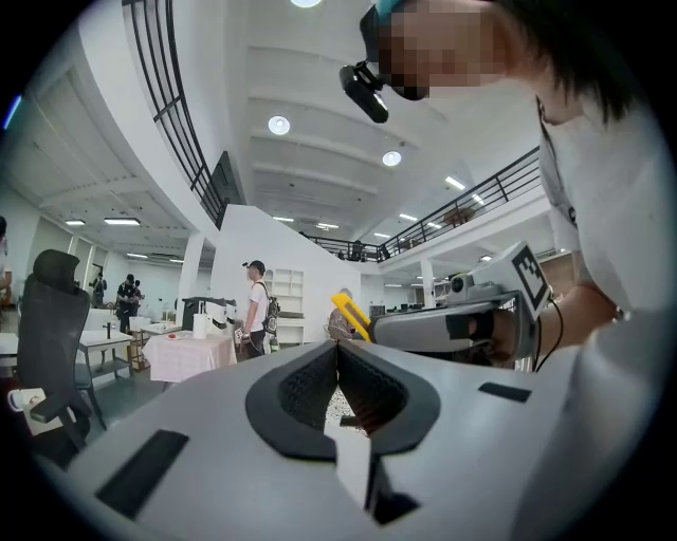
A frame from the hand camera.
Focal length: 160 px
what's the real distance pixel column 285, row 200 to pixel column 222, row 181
Around 8.9 feet

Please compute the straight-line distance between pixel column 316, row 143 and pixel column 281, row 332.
Around 17.8 feet

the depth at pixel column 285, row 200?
Around 21.7 feet

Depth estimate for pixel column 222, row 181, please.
Around 15.8 feet

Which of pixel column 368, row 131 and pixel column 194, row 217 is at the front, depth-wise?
Pixel column 194, row 217

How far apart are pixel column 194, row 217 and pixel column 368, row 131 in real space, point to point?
Around 16.3 feet

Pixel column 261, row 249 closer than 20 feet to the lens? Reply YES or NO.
YES

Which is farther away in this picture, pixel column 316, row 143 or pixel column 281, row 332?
Pixel column 316, row 143

